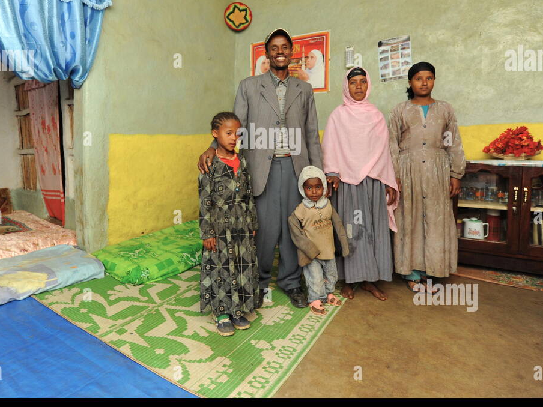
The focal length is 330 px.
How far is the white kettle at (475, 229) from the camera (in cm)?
327.3
